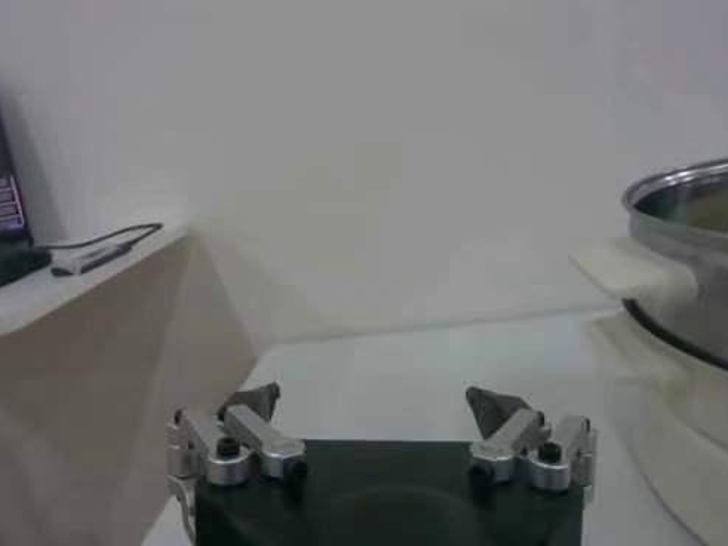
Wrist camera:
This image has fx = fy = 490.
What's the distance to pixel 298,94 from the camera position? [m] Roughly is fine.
About 0.65 meters.
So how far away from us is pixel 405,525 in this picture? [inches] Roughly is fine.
Pixel 405,525 sits about 5 inches away.
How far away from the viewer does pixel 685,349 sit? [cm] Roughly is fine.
About 29 centimeters from the camera.
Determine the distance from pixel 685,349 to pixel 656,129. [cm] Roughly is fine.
The distance is about 43 centimeters.
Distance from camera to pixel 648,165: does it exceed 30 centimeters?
yes
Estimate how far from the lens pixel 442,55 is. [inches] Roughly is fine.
Its depth is about 24 inches.
